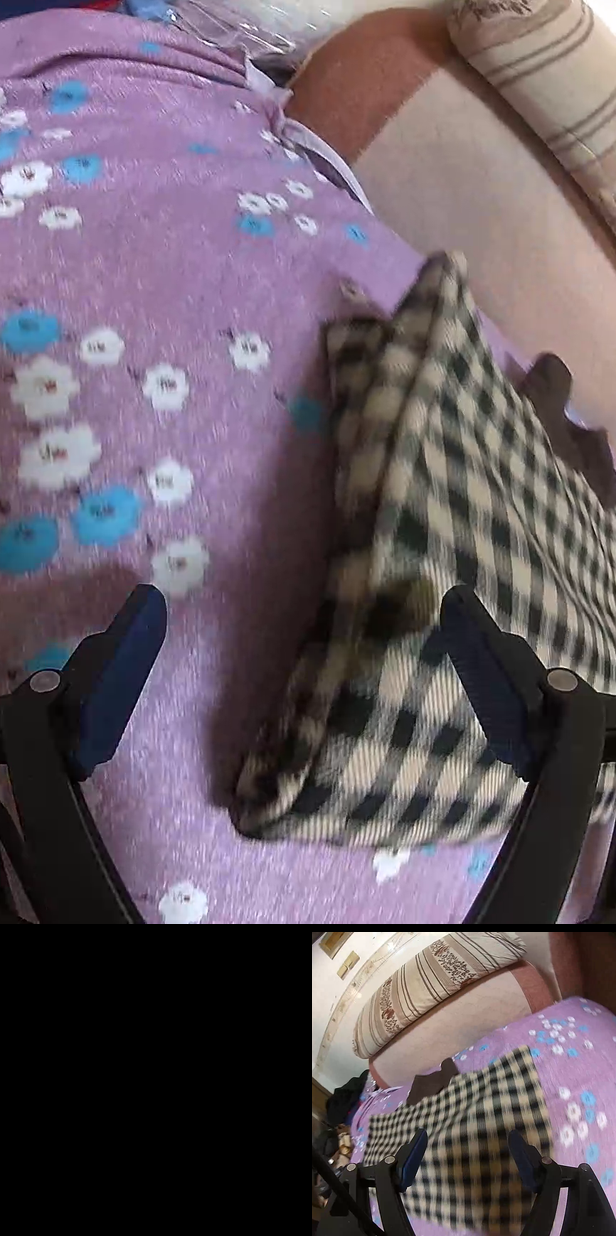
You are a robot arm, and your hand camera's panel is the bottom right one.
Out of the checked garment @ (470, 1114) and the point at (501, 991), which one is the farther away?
point at (501, 991)
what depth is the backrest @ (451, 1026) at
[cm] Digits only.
42.4
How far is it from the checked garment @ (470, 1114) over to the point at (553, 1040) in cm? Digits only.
23.5
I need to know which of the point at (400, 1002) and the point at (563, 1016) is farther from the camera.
point at (400, 1002)
